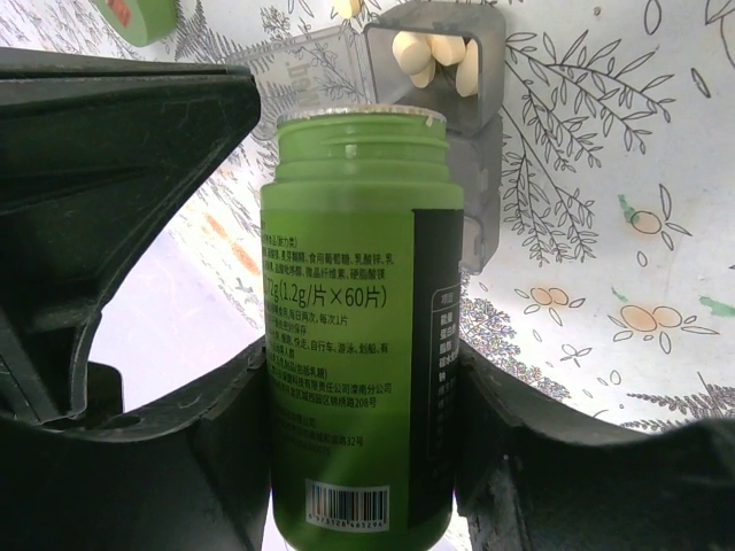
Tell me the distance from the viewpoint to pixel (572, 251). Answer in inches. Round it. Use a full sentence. The distance from the camera to pixel (572, 251) is 6 in.
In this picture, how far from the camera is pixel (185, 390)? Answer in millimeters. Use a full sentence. The distance from the camera to pixel (185, 390) is 89 mm.
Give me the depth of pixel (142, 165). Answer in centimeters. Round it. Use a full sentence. From where the picture was taken, pixel (142, 165) is about 12 cm away.
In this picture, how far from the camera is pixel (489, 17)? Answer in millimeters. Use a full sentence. Pixel (489, 17) lies at roughly 117 mm from the camera.
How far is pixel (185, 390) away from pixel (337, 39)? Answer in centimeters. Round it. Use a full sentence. From pixel (185, 390) to pixel (337, 39) it is 14 cm.
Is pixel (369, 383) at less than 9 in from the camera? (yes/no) yes
